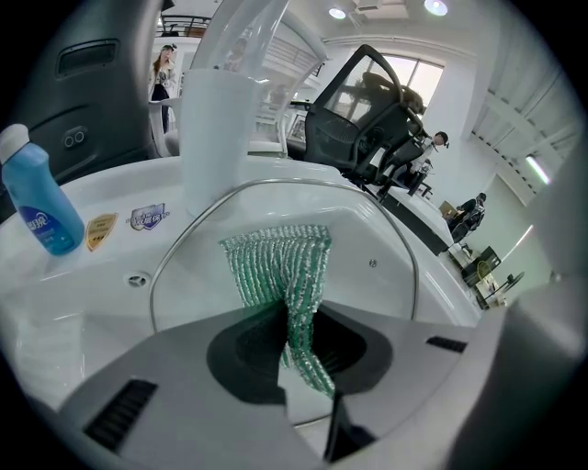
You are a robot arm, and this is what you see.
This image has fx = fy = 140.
- At what distance from the camera does point x=301, y=215 appear?
- 0.171 m
- what's the real distance point x=298, y=273 to point x=314, y=127
- 0.684 m
- From where the camera is, is point x=320, y=131 the more distant one compared to point x=259, y=117? Answer yes or no.
- Yes
- Find the depth of point x=346, y=240.
- 0.226 m
- What's the 3D distance point x=346, y=240 to point x=301, y=215?
- 0.102 m
- So how far is point x=259, y=117 from point x=320, y=131?
- 0.286 m
- Can you tell how far point x=314, y=127 is from the camera?
- 0.535 m
- From the viewpoint of this shot, is point x=298, y=273 under 0.2 m away? Answer yes or no.
- Yes
